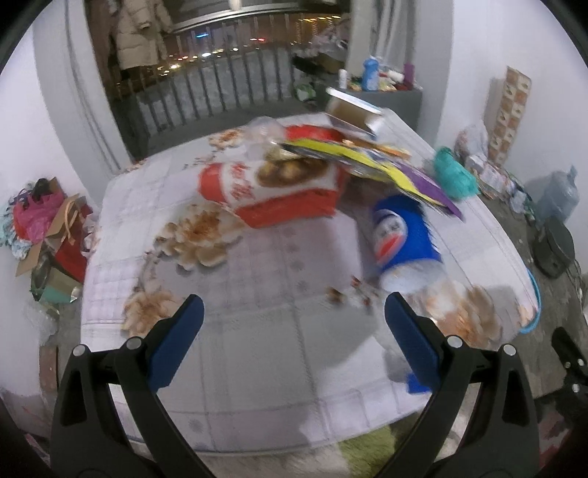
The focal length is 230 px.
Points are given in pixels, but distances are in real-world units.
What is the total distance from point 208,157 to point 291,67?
2.16m

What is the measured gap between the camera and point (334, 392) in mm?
153

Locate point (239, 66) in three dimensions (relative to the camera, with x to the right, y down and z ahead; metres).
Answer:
(-0.567, -1.678, 1.758)

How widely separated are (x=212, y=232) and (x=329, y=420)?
0.835 ft

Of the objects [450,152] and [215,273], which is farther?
[450,152]

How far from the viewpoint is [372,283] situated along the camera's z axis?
0.22m

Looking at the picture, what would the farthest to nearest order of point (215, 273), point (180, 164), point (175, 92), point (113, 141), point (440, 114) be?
point (175, 92) > point (440, 114) > point (113, 141) > point (180, 164) > point (215, 273)

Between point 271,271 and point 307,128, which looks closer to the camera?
point 271,271

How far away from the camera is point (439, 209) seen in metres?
0.15

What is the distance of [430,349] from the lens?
0.06 metres

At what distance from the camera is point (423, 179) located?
18.7 cm

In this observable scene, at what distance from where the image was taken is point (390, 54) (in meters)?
1.04

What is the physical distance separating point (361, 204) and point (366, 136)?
9.1cm

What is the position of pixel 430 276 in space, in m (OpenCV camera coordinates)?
(0.122, 0.039, 0.175)

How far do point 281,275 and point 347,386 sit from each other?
0.13 meters

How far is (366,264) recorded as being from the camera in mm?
235

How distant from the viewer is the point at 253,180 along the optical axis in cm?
21.0

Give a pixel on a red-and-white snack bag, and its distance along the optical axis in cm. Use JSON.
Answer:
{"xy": [272, 188], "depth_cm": 21.5}
